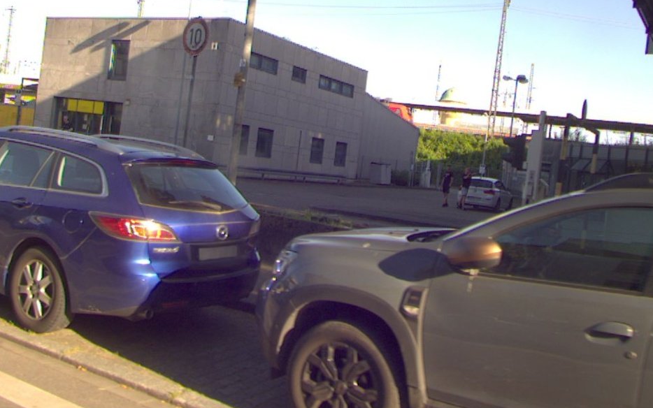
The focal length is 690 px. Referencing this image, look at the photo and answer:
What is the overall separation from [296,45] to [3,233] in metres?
29.9

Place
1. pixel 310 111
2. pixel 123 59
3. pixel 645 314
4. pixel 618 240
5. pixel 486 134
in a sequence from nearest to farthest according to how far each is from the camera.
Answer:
1. pixel 645 314
2. pixel 618 240
3. pixel 310 111
4. pixel 123 59
5. pixel 486 134

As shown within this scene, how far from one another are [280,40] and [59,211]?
94.9 feet

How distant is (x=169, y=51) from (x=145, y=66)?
1.61 m

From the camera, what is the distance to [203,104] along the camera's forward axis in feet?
99.2

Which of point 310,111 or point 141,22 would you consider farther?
point 310,111

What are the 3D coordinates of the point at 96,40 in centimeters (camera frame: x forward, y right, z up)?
(3380, -1145, 788)

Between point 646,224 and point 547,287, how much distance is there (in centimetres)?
53

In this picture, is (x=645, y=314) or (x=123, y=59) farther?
(x=123, y=59)

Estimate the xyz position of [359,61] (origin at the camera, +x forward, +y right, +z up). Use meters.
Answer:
(40.83, 1.92, 8.24)

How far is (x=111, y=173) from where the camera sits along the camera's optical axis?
510cm

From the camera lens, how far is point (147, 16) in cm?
3275

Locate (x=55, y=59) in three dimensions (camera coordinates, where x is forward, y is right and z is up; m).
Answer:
(35.33, -14.10, 7.26)

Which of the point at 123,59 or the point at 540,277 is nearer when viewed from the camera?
the point at 540,277

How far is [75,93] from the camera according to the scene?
113 ft

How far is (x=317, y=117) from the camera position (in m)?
36.8

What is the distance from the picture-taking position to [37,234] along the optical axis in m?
5.20

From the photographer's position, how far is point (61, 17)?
3528 cm

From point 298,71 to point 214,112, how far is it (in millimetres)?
8362

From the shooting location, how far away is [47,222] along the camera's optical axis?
5.12 meters

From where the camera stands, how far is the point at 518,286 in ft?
11.2

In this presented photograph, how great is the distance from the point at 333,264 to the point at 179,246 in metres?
1.64

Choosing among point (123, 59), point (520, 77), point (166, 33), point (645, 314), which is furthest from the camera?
point (520, 77)
